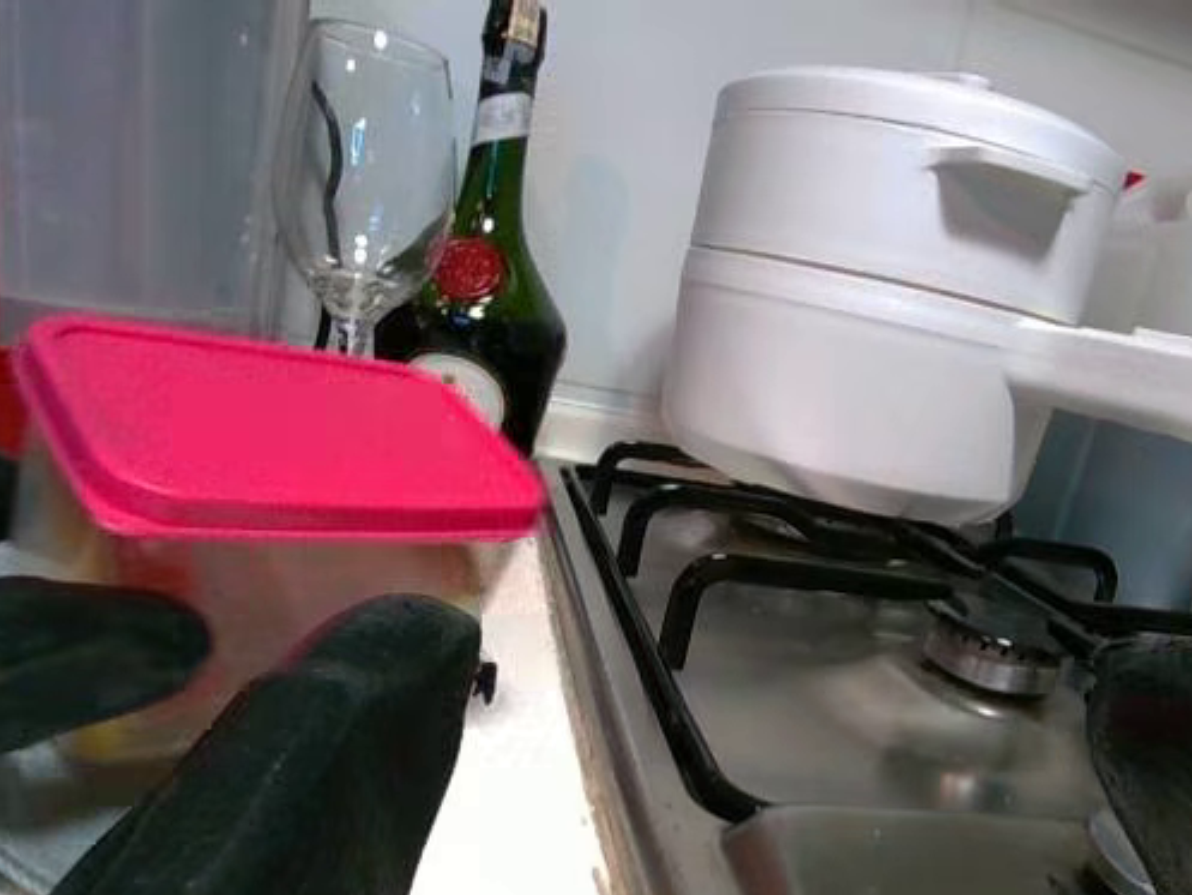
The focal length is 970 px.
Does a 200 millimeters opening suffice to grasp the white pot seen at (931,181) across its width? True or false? True
